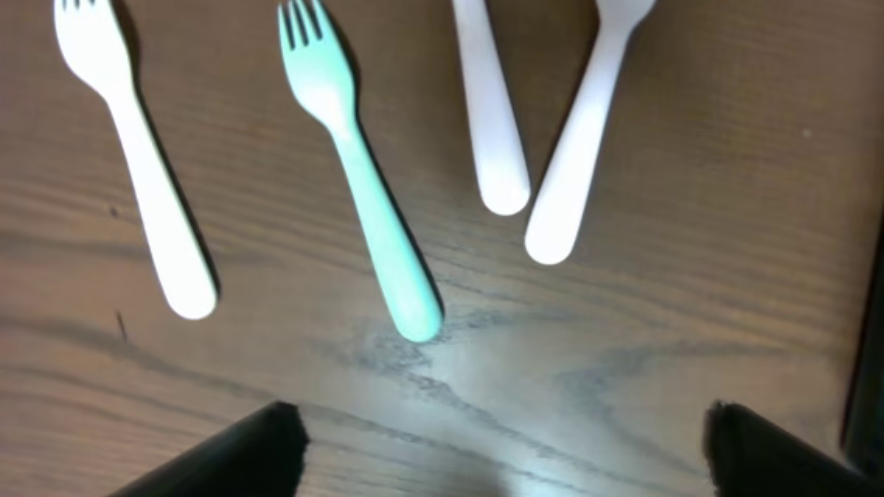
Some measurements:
1. In the horizontal range covered by the white fork at column 87, row 31 and the white spoon at column 544, row 230, is the white fork at column 87, row 31 at the left or right end?
Left
2. Which has fewer pixel columns between it and the image's right edge: the white fork at column 87, row 31 or the white handle at column 499, row 156?
The white handle
3. Imagine looking back at the camera from the far side of the scene. Would the teal fork at column 316, row 64 be on your right or left compared to the white spoon at column 544, row 230?
Right
4. Nudging the teal fork at column 316, row 64 sideways with fingers on its right side in the camera's view: away from the gripper or toward the gripper?
Away from the gripper
